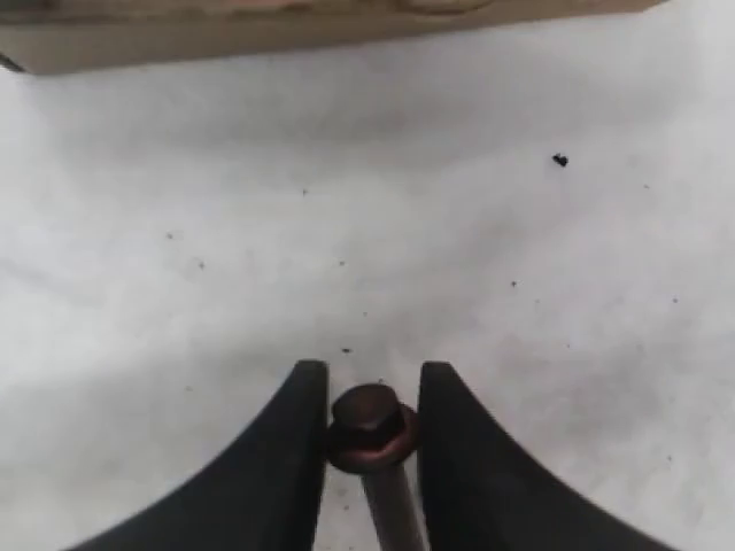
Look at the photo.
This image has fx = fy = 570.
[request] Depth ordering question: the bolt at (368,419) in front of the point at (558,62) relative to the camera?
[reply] yes
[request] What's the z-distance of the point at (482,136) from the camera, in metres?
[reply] 0.154
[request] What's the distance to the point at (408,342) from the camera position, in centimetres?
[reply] 15.6
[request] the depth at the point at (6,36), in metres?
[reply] 0.104
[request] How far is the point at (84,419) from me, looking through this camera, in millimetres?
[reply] 141
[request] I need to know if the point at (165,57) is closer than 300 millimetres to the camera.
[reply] yes
